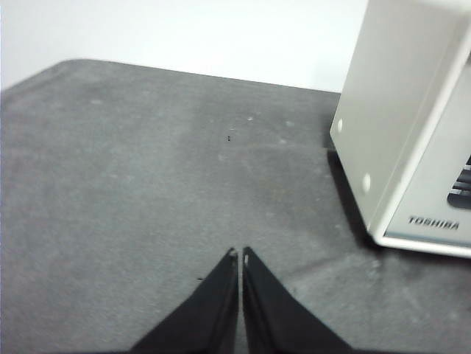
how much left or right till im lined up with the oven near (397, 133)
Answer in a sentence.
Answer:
The sideways correction needed to align the end effector with the oven near (397, 133) is 11.8 cm right.
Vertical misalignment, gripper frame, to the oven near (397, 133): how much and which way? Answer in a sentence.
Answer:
In the gripper frame, the vertical correction needed to align with the oven near (397, 133) is 1.3 cm up.
